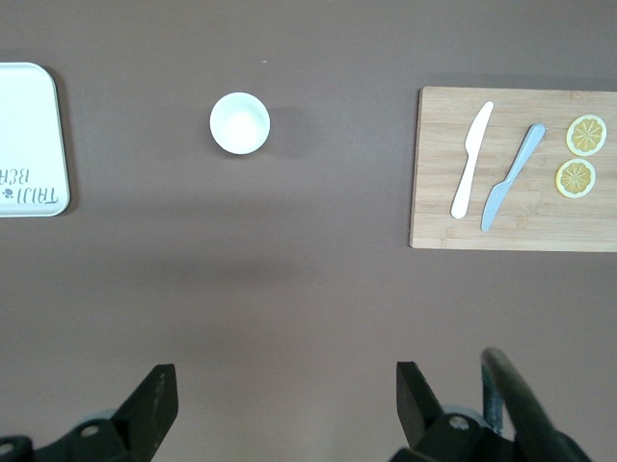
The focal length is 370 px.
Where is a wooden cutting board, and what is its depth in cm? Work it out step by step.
Position in the image: (536, 218)
Edges: (513, 250), (517, 90)
Apparent size = √((517 − 513)² + (250 − 90)²) = 160 px
Physical size ≈ 23.7 cm
Depth = focal length × physical size ÷ apparent size = 370 × 23.7 ÷ 160 = 54.8 cm
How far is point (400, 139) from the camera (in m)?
0.556
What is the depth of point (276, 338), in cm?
60.9
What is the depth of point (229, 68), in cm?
53.8
